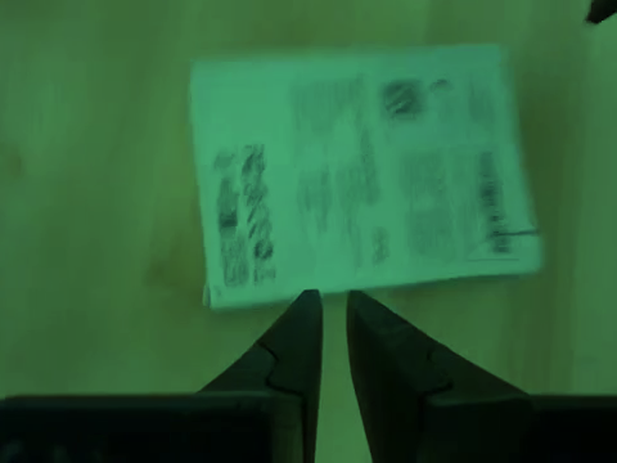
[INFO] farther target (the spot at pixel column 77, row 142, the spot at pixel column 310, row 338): The spot at pixel column 77, row 142.
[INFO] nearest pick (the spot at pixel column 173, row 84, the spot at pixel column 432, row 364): The spot at pixel column 432, row 364.
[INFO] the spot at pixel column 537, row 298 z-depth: 16.4 centimetres.
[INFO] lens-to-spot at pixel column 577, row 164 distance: 17.5 centimetres.
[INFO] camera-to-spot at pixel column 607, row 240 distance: 17.0 centimetres.
